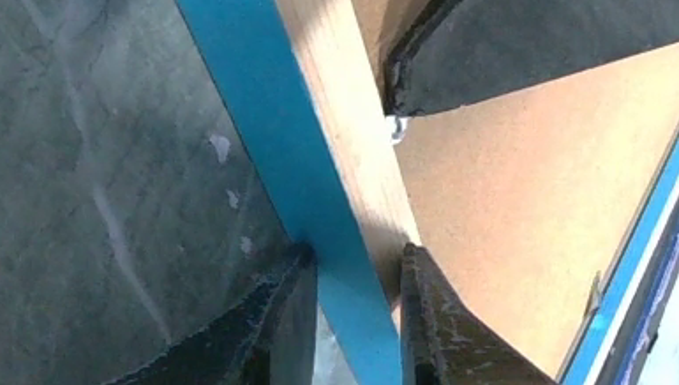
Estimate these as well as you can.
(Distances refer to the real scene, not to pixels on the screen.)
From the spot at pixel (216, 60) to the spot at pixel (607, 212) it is 0.237 m.
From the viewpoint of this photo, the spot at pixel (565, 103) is 0.235 m away.
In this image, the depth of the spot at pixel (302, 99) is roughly 0.112 m.
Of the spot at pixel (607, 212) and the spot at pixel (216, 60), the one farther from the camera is the spot at pixel (607, 212).
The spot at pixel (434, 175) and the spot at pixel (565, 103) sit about 0.080 m from each other.
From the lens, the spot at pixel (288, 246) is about 0.141 m away.
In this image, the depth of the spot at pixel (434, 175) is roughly 0.176 m.
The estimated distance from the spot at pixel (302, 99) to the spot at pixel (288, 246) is 0.038 m.
